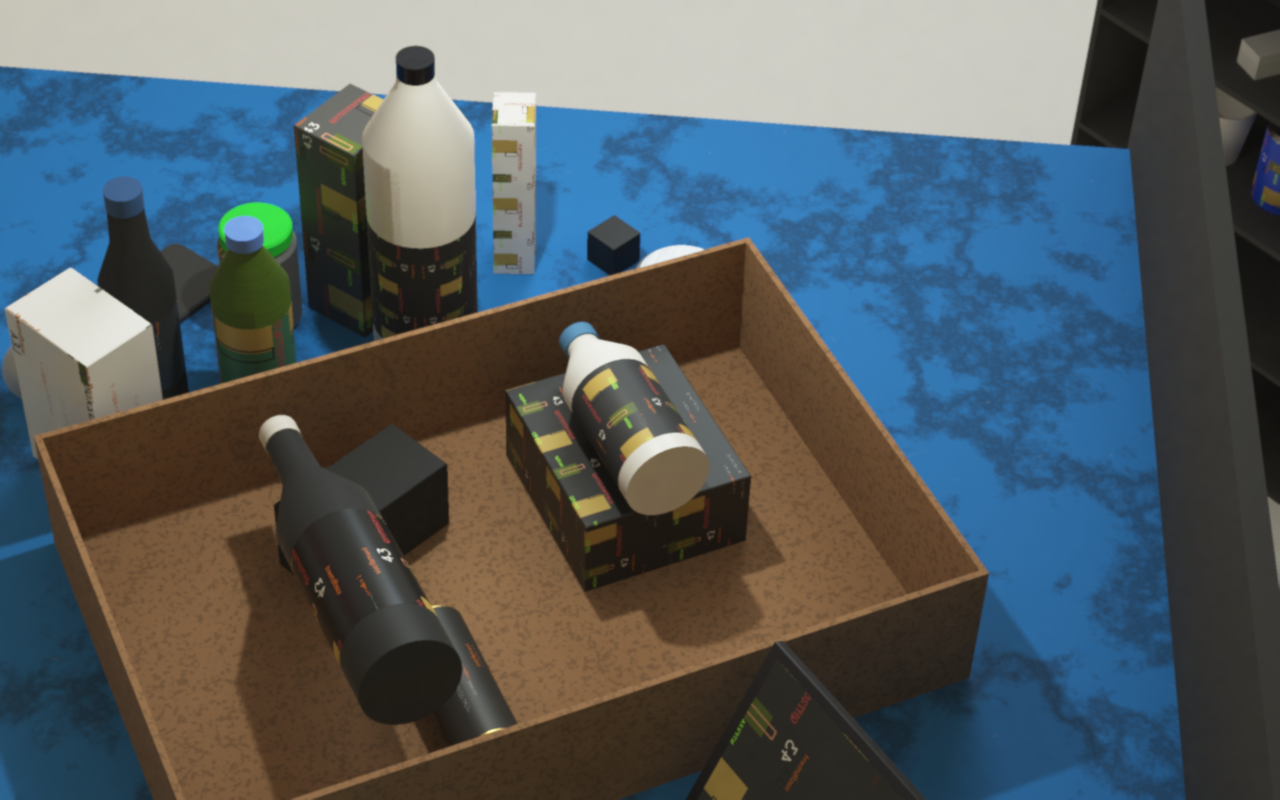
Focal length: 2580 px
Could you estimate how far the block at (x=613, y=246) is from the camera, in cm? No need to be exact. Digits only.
225
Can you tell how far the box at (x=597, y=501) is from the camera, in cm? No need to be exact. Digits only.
197
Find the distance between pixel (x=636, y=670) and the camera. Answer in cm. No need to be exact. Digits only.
195
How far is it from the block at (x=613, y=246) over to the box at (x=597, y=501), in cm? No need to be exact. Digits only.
35
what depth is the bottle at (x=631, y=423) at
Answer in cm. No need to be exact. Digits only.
194
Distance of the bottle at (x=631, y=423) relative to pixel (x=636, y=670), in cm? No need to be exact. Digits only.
19
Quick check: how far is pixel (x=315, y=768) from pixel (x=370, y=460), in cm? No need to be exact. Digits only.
26
